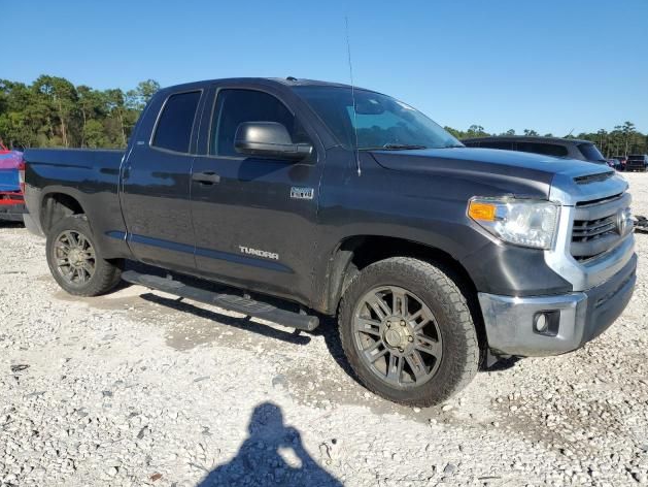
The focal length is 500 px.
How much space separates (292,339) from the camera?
4.09 m

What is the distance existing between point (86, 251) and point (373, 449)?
3.73m

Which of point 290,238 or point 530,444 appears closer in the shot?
point 530,444

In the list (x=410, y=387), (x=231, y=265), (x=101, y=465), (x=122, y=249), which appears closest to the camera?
(x=101, y=465)

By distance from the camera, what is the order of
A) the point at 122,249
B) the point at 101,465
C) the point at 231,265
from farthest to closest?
the point at 122,249 → the point at 231,265 → the point at 101,465

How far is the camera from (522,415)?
2.98 m

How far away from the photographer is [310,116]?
3397 mm

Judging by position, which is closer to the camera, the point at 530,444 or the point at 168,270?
the point at 530,444

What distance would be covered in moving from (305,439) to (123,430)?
1.02 m

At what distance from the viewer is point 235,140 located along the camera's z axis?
3147 millimetres

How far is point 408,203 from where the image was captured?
283 cm

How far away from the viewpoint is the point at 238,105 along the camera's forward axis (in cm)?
385

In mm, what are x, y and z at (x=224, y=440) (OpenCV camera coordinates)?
(-540, 1061, 2717)

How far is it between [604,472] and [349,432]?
4.16ft

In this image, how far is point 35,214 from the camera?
529 cm

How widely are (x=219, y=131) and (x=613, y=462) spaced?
10.8ft

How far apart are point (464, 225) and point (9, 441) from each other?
8.74ft

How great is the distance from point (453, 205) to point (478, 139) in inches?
281

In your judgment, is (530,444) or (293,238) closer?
(530,444)

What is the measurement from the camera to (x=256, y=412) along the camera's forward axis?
300 centimetres

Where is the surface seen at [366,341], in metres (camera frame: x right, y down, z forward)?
(0.27, 0.63, 3.24)

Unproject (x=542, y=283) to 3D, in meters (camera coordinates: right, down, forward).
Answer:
(1.12, 0.20, 2.57)

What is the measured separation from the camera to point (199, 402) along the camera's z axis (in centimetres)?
310
